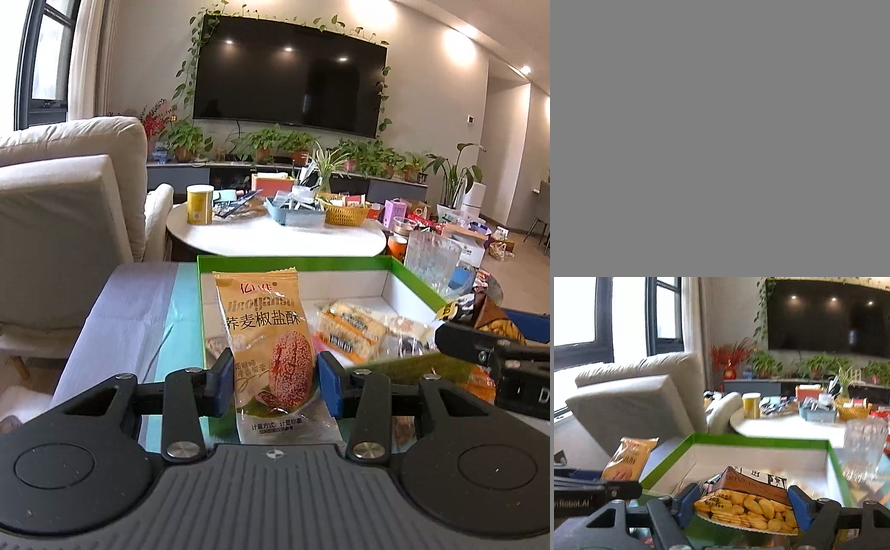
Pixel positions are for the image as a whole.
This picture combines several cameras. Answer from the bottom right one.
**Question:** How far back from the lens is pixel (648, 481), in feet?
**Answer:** Roughly 1.0 feet

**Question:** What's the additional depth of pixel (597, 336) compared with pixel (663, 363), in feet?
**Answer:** Roughly 2.0 feet

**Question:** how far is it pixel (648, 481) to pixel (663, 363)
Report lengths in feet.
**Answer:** Roughly 1.7 feet

